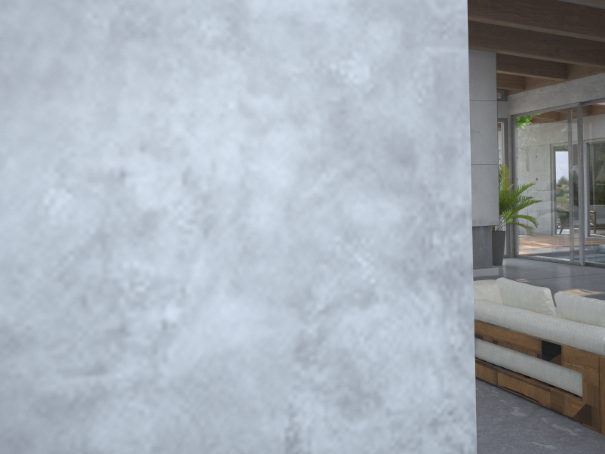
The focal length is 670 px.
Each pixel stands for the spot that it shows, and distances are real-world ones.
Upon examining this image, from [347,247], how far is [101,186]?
0.73 feet

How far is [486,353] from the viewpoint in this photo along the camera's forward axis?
15.2 feet

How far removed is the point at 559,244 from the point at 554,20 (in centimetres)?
464

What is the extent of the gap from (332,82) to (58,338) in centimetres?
32

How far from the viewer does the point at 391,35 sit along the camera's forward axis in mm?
622

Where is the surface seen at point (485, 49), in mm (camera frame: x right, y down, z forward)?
(2612, -2532, 9524)

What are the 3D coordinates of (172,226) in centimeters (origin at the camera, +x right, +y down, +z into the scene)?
(-11, 0, 56)

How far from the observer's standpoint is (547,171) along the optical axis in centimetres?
1199

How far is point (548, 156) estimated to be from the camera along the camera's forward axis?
11.9m

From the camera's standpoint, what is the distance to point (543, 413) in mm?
3973

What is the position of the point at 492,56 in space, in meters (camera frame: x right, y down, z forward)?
(2.90, -2.61, 10.22)

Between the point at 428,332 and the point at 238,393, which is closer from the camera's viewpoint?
the point at 238,393

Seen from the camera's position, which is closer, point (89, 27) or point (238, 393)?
point (89, 27)

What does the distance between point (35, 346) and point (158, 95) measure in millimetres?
224

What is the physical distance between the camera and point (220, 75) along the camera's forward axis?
1.87 feet

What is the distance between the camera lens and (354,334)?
620mm

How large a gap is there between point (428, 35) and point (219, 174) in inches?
9.6

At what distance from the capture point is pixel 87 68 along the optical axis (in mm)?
533

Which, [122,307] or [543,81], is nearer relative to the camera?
[122,307]

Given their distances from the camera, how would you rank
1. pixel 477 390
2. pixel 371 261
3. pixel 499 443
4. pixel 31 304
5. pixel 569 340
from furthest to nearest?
pixel 477 390, pixel 569 340, pixel 499 443, pixel 371 261, pixel 31 304

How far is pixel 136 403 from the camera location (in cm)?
56

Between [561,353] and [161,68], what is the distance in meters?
3.80

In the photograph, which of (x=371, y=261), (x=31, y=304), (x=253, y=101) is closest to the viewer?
(x=31, y=304)
